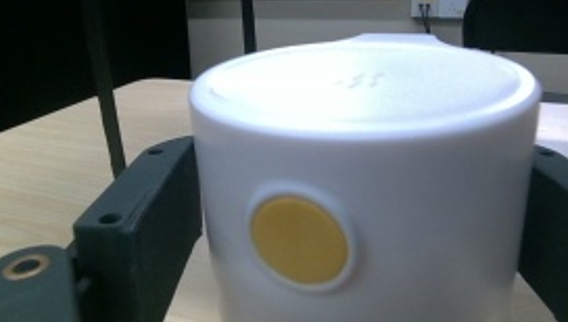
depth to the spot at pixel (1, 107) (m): 1.23
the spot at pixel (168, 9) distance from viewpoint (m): 1.44
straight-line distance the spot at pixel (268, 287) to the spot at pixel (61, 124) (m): 0.58
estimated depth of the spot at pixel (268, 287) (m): 0.07
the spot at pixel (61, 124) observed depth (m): 0.58
